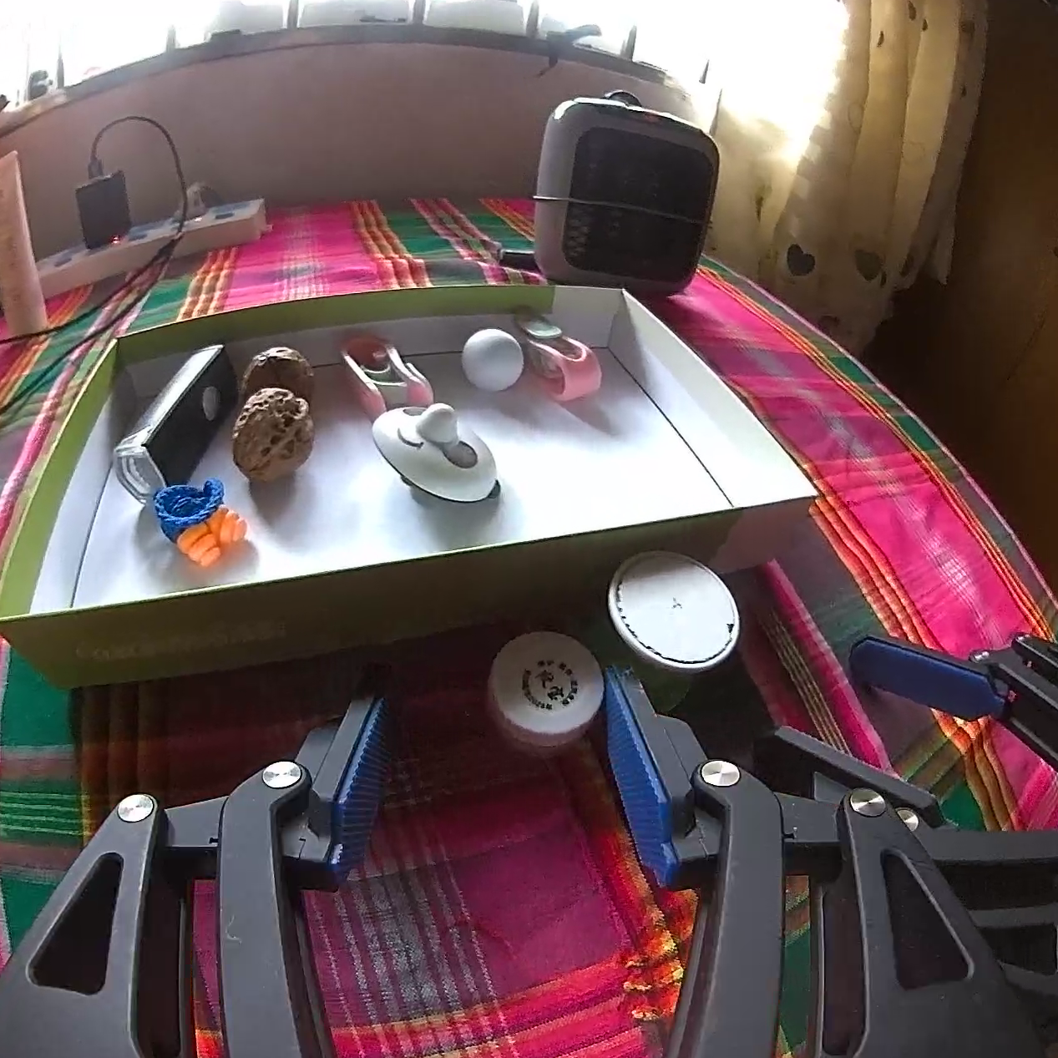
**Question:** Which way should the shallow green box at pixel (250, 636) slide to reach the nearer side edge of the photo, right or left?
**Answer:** left

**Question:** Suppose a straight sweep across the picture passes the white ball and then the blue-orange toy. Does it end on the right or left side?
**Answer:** left

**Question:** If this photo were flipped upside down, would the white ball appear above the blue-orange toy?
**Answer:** no

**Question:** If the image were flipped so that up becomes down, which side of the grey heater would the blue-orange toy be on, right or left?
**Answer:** left

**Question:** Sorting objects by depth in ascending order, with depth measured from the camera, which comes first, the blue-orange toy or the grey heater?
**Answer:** the blue-orange toy

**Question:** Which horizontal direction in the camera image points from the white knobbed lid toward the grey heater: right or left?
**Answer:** right

